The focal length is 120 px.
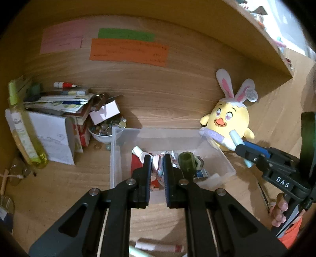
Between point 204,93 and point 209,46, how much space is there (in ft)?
0.555

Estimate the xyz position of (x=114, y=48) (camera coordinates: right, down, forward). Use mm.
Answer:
(-112, -204, 249)

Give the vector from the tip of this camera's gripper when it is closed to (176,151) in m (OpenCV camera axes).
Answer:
(0.056, 0.036, 0.226)

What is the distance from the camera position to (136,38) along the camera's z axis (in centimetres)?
24.7

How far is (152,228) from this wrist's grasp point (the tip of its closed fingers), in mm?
156

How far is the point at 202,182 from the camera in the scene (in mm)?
192

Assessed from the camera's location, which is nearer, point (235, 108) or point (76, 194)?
point (76, 194)

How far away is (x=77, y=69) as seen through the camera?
250 mm

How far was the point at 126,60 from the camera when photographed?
0.279 m

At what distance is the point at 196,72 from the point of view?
34.2 centimetres

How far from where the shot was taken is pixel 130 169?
270 millimetres

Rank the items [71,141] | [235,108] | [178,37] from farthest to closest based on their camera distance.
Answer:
[235,108] > [178,37] > [71,141]

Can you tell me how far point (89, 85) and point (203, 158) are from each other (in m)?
0.395

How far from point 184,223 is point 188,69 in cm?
39.7

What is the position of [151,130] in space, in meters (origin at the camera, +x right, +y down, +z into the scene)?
(-0.016, 0.006, 0.291)

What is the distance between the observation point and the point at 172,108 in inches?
15.87

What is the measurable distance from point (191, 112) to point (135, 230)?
398 millimetres

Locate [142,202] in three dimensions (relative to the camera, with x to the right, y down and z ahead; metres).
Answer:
(-0.009, 0.044, 0.061)

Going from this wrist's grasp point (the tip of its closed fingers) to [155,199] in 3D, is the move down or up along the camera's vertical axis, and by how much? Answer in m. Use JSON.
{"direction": "down", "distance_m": 0.095}

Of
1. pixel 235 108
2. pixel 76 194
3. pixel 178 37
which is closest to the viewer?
pixel 76 194

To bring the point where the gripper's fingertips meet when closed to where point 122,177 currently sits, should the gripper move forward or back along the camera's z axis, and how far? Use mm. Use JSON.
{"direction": "forward", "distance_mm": 117}

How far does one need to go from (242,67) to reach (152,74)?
36.2cm

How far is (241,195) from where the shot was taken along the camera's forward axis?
0.244m

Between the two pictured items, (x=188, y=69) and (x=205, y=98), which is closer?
(x=188, y=69)

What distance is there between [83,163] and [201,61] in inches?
17.27

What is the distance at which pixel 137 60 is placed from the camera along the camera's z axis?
286 mm

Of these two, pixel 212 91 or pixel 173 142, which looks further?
pixel 212 91
